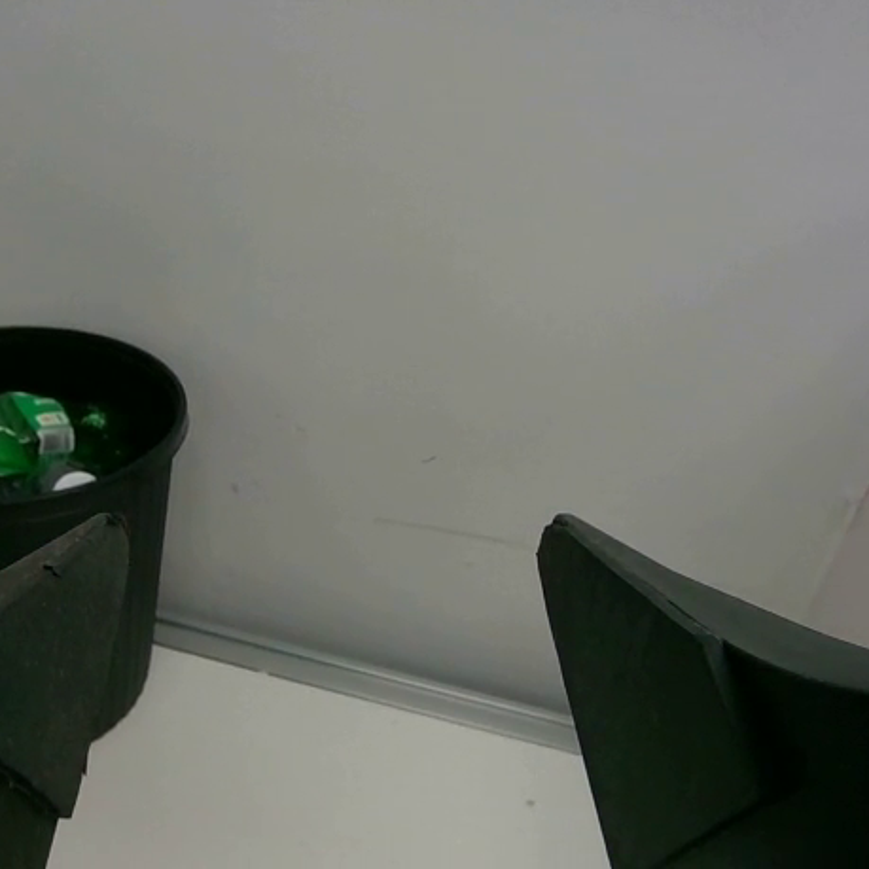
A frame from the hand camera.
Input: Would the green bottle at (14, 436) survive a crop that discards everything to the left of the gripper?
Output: no
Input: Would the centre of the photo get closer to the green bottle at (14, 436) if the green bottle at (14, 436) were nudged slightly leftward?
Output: no
